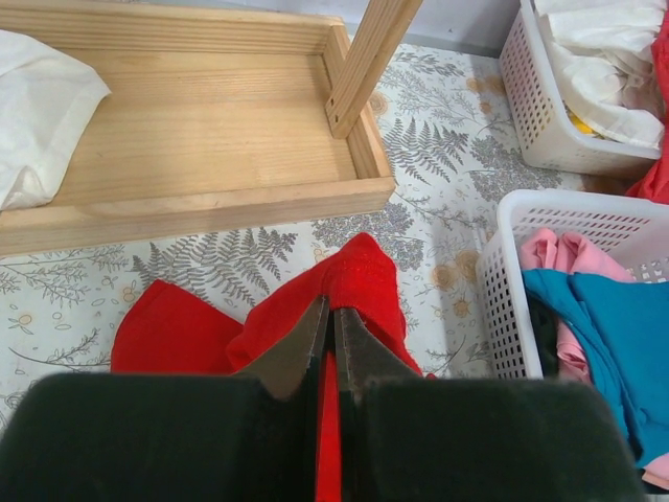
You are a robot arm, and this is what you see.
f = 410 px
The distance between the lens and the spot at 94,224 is 32.9cm.
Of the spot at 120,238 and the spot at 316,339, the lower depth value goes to the spot at 316,339.
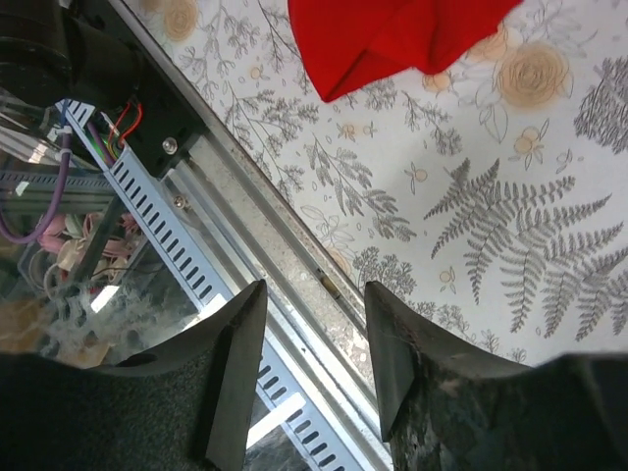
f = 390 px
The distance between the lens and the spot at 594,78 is 23.2cm.
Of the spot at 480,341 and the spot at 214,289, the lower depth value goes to the spot at 480,341.
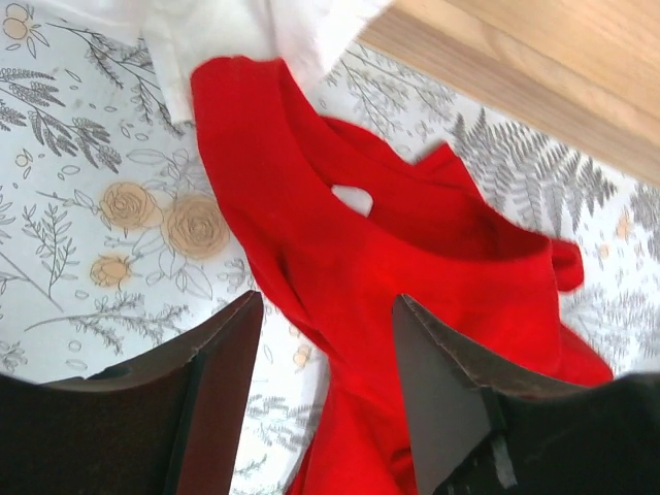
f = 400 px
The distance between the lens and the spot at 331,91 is 25.4cm.
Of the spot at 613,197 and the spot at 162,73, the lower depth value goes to the spot at 162,73.
